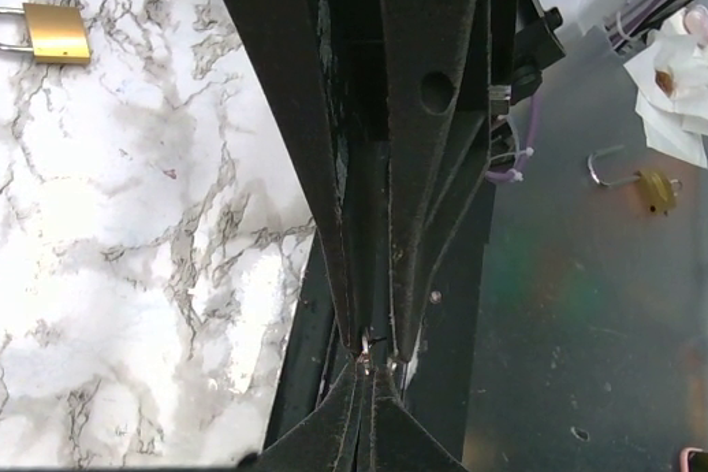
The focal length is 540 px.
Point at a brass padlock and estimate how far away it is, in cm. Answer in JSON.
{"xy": [56, 32], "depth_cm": 33.3}
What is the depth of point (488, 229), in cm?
50.1
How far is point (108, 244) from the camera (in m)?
0.332
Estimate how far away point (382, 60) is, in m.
0.150
